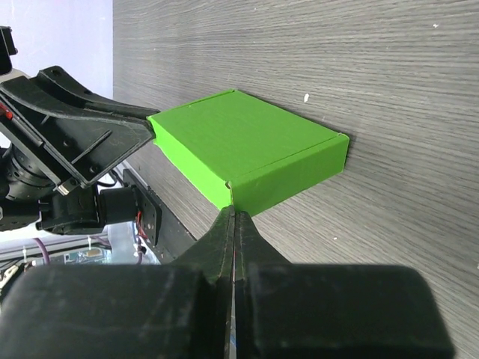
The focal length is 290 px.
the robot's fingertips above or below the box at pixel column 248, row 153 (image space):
below
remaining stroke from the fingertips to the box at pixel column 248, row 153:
3.3 cm
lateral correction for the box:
0.7 cm to the right
